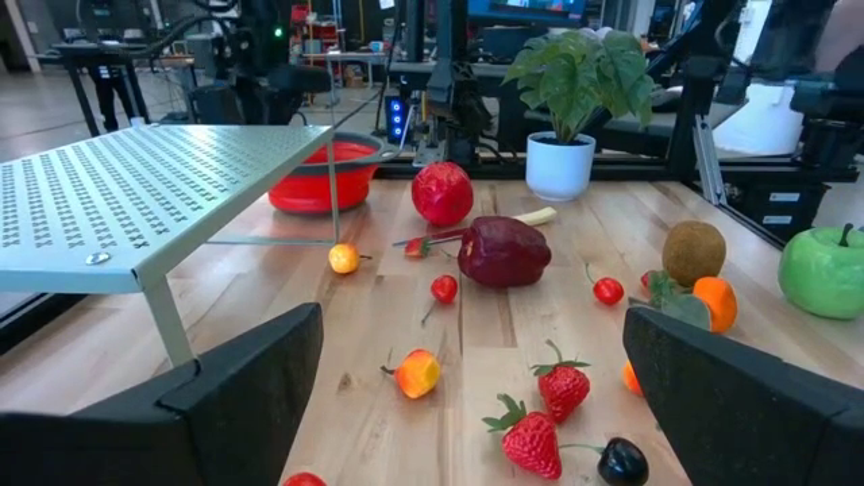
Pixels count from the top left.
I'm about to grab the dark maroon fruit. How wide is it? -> 8.8 cm.
